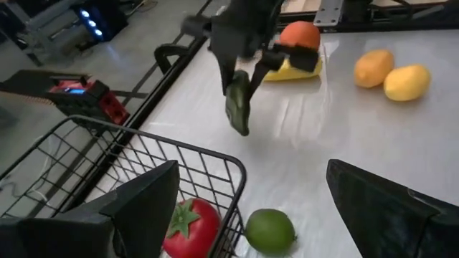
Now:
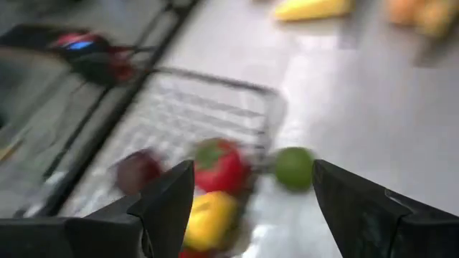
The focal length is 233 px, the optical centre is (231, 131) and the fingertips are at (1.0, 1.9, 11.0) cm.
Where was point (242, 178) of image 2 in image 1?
[217, 243]
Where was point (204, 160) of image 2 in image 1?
[177, 225]
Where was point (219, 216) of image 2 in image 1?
out of view
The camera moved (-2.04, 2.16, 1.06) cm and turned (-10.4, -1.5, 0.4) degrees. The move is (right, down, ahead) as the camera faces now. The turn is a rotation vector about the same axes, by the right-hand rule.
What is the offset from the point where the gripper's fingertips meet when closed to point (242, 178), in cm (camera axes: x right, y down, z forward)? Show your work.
Same point in image 1: (217, 243)
Lens distortion: small
With the camera's turn undone = (217, 243) rotated by (10.4, 1.5, -0.4) degrees = (224, 195)
Parallax in x = 224 - 242 = -18 px
Pixels from centre = 224 - 231 = -7 px
Depth = (focal length * move right - pixels from centre * move ahead) / parallax = (233 * (-2.04) - (-7) * 1.06) / (-18) = (-475.32 - (-7.42)) / (-18) = -467.9 / (-18) = 26.0 cm
Right of the camera = (x - centre x) * depth / focal length = (242 - 231) * 26.0 / 233 = 1.2 cm
Down from the camera = (y - centre y) * depth / focal length = (178 - 131) * 26.0 / 233 = 5.2 cm
Offset = (right, down, depth) - fingertips = (1.2, 5.2, 26.0) - (1.0, 1.9, 11.0) = (0.2, 3.3, 15.0) cm
Between the fingers? no
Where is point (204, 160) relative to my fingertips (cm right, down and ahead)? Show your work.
Same point in image 1: (177, 225)
Lens distortion: small
With the camera's turn undone = (177, 225) rotated by (10.4, 1.5, -0.4) degrees = (187, 179)
Parallax in y = 179 - 160 = 19 px
Pixels from centre = 179 - 131 = 48 px
Depth = (focal length * move down - pixels from centre * move ahead) / parallax = (233 * 2.16 - 48 * 1.06) / 19 = (503.28 - 50.88) / 19 = 452.4 / 19 = 23.8 cm
Right of the camera = (x - centre x) * depth / focal length = (204 - 231) * 23.8 / 233 = -2.8 cm
Down from the camera = (y - centre y) * depth / focal length = (160 - 131) * 23.8 / 233 = 3.0 cm
Offset = (right, down, depth) - fingertips = (-2.8, 3.0, 23.8) - (1.0, 1.9, 11.0) = (-3.8, 1.1, 12.8) cm
Between the fingers? no
